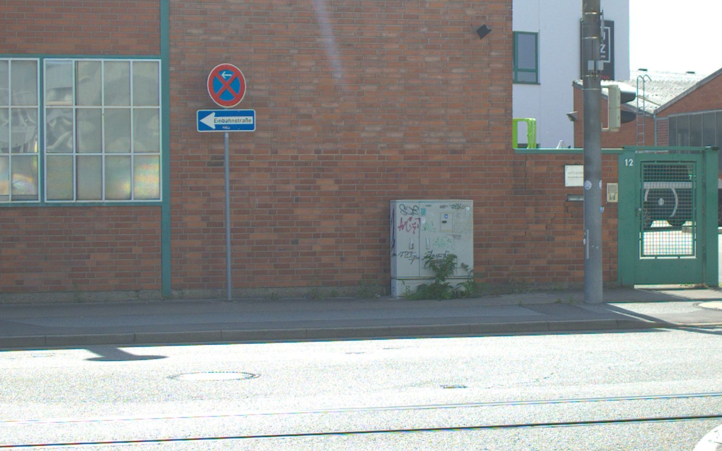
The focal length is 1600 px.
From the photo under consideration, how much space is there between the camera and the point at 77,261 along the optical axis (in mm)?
21884

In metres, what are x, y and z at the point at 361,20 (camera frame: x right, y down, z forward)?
(0.01, -2.87, 22.58)

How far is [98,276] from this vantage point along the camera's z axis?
71.9 ft

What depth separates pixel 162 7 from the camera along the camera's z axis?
22.0m

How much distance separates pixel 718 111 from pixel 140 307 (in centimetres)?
3030

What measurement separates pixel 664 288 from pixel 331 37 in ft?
20.6

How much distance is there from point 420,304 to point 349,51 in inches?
146

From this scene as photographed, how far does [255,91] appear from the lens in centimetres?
2202

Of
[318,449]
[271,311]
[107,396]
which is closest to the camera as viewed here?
[318,449]

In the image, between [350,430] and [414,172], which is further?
[414,172]

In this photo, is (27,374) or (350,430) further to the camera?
(27,374)

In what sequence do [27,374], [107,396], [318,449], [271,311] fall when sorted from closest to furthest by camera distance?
[318,449], [107,396], [27,374], [271,311]

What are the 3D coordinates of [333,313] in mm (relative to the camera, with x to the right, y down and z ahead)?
(-354, 1139, 20792)

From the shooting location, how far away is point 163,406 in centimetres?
1194

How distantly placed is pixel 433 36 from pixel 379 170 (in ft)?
6.71

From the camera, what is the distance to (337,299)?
2256cm

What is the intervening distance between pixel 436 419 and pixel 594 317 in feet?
32.8

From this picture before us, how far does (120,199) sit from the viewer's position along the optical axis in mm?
21999

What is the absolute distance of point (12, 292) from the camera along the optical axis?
71.4 ft

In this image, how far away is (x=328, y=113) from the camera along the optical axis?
22531 millimetres

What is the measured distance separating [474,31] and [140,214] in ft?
17.8

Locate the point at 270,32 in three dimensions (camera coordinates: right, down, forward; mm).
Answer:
(-1269, -2674, 22335)

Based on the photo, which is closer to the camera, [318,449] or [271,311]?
[318,449]
